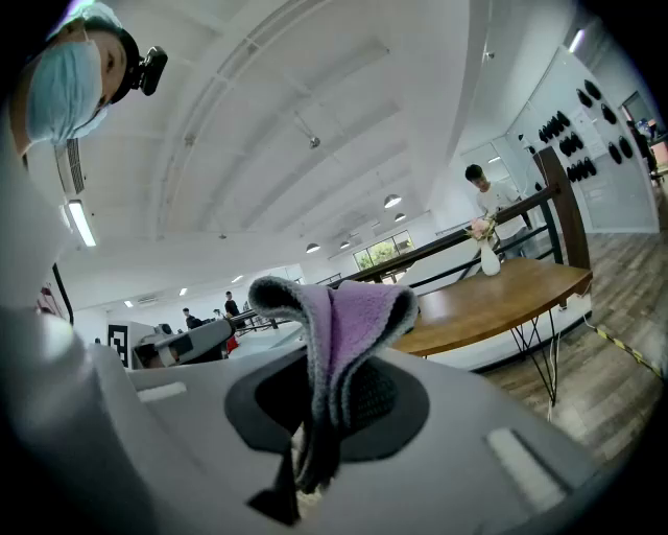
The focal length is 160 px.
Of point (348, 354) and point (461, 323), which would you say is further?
point (461, 323)

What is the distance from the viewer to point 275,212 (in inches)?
211.16

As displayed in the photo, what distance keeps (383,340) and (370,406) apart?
39 millimetres

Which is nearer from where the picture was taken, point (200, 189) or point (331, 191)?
point (200, 189)

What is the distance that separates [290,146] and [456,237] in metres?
3.868

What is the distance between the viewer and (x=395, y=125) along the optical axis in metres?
3.192

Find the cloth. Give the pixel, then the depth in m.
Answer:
[343,312], 0.088 m

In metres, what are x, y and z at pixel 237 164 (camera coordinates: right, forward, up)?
(-2.195, 2.978, 2.364)

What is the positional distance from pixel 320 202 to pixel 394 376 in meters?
6.119

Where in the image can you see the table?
(491, 304)

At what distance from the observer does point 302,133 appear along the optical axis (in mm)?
2902

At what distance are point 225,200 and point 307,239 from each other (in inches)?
152.27

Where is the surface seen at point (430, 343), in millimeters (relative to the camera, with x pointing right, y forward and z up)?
(449, 610, -351)

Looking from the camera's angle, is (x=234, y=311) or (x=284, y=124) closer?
(x=284, y=124)

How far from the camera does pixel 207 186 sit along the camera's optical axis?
307.8 centimetres

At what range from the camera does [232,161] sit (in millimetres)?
2832

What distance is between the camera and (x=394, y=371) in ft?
0.228

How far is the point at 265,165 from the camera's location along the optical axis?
133.12 inches

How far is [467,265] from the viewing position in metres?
1.142
